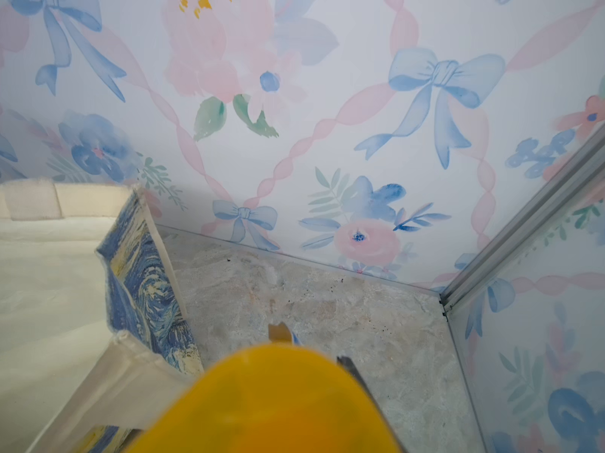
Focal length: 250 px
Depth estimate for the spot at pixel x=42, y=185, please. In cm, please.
around 23.0 centimetres
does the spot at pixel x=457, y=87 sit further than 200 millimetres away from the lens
yes
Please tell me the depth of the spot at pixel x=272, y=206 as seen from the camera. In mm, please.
around 535 millimetres
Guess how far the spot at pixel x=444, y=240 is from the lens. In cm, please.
around 53.0 centimetres
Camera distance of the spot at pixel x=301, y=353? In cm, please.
around 8.8 centimetres
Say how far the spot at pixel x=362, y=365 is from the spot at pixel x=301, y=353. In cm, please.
around 42.2 centimetres
